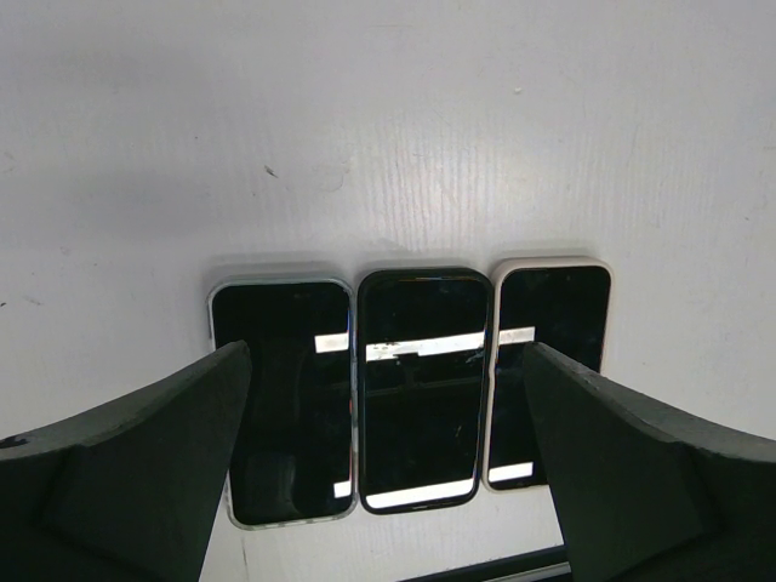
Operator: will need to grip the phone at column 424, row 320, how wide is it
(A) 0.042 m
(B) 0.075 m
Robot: (B) 0.075 m
